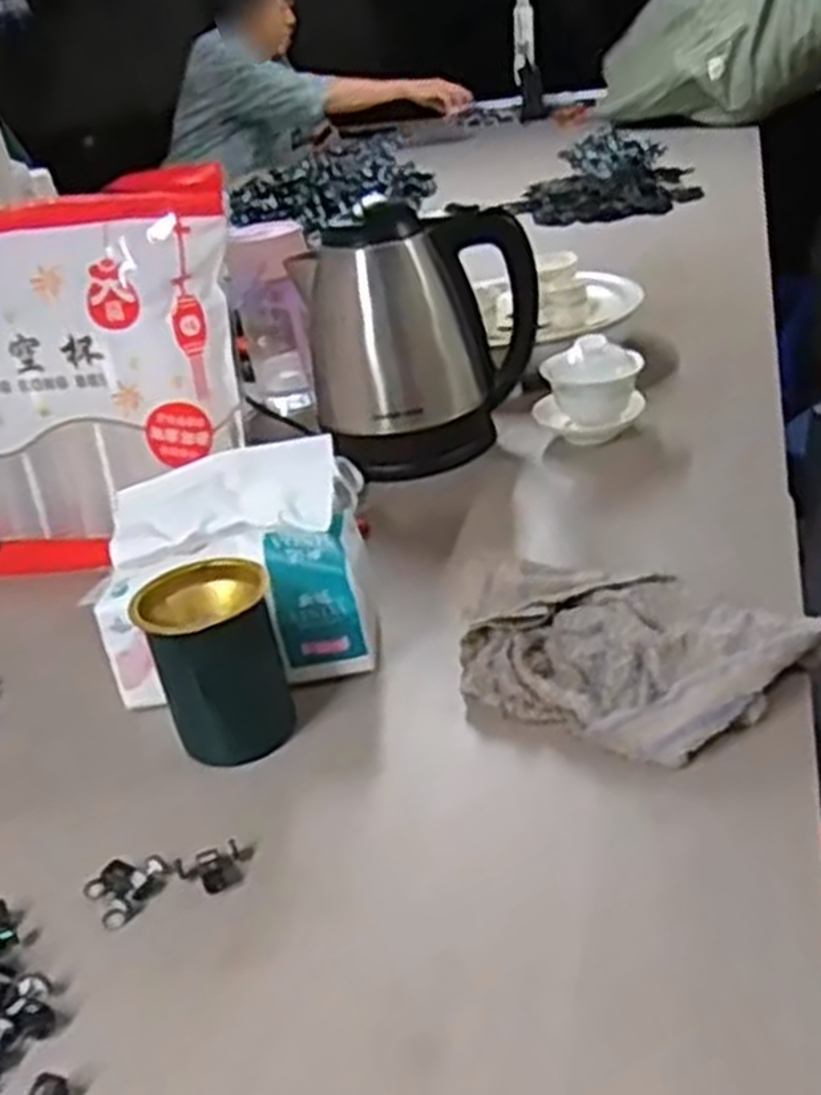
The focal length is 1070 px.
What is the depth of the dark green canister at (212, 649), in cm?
63.2
